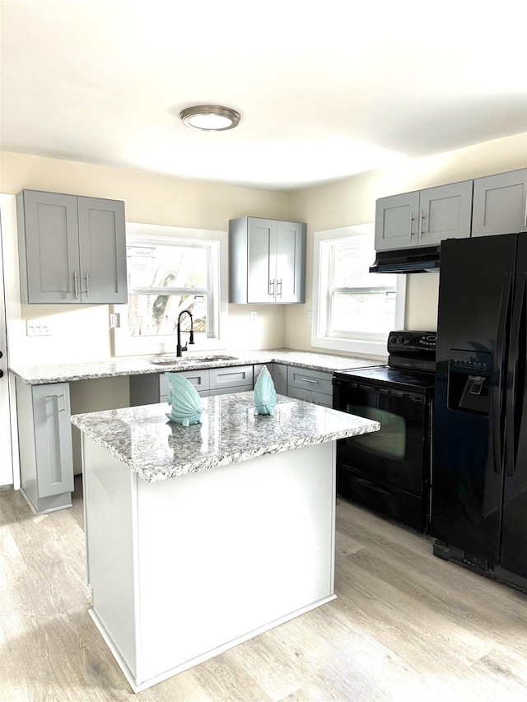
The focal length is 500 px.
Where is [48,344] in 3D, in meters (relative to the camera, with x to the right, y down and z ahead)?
(-1.59, -0.05, 3.68)

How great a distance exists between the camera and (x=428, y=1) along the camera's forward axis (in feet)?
5.59

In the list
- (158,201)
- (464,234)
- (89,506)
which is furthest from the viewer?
(158,201)

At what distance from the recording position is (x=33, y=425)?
317 cm

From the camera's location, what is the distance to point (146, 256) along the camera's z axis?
13.6 feet

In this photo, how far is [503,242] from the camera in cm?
237

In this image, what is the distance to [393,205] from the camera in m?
3.39

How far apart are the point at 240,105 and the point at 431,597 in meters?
2.66

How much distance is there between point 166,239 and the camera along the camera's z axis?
4.17m

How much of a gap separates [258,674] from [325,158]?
3.15 meters

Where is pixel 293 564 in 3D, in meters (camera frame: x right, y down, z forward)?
(0.13, 0.93, 2.17)

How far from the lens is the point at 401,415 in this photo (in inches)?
118

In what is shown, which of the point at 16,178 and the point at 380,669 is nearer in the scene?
the point at 380,669

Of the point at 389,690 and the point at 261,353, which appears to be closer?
the point at 389,690

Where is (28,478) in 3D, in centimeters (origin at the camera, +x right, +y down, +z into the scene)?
(-163, 88, 344)

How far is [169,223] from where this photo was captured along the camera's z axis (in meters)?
4.17

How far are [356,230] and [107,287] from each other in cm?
204

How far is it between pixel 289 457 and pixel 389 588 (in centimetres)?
96

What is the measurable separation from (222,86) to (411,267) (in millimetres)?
1632

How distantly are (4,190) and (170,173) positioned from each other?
1.24 meters

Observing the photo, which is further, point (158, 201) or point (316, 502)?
point (158, 201)

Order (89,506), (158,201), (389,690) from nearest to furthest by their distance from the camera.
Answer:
1. (389,690)
2. (89,506)
3. (158,201)

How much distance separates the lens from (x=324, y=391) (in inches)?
147
